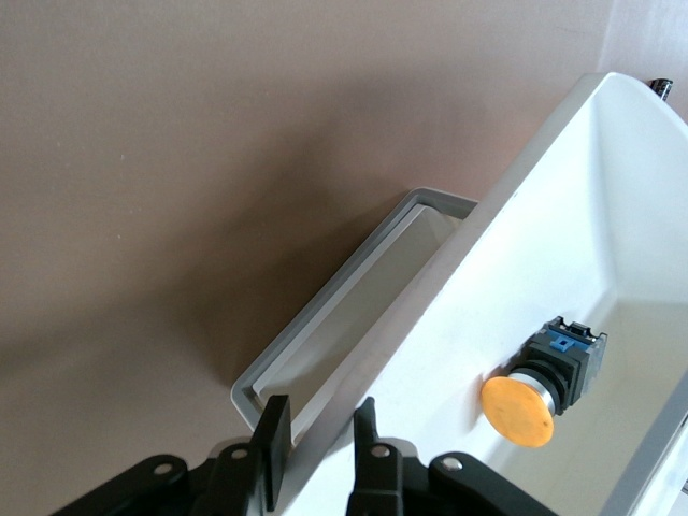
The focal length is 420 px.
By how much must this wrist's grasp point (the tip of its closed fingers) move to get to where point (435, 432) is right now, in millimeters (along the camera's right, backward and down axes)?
(59, -64, 31)

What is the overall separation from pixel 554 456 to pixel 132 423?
32.8cm

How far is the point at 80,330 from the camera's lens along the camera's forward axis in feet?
0.941

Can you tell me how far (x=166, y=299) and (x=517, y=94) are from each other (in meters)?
0.467

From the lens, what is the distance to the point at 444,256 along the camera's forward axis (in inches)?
6.79

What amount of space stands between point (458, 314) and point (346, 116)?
22.7 cm

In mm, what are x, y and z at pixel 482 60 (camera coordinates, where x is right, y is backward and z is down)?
(147, -451, -220)

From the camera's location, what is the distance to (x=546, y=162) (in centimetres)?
19.5

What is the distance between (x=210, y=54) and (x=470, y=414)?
28.4cm

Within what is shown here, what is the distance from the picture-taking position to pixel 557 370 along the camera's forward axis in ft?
0.768

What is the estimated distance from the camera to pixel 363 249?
425 mm

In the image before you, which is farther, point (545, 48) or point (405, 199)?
point (545, 48)

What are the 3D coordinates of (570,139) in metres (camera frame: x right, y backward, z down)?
(0.113, -0.210, -0.063)

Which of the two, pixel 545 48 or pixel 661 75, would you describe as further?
pixel 661 75

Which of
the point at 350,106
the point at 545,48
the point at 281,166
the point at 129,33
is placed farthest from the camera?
the point at 545,48

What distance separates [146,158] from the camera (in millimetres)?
275

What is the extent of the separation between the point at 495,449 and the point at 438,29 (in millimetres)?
368

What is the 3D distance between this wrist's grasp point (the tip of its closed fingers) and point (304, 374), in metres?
0.247

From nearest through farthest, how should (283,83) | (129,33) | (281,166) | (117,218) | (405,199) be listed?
1. (129,33)
2. (117,218)
3. (283,83)
4. (281,166)
5. (405,199)

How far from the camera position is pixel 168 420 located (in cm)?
36.0

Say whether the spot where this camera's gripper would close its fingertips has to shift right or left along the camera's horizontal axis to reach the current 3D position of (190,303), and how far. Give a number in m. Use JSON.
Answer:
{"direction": "left", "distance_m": 0.115}

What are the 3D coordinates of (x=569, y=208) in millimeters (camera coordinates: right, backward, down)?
(128, -240, -32)

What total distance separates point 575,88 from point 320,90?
0.197m

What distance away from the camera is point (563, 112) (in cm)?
20.2

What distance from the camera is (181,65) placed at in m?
0.268

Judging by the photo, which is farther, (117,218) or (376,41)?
(376,41)

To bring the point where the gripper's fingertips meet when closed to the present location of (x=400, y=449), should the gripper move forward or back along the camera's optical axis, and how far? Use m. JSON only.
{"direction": "back", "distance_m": 0.042}
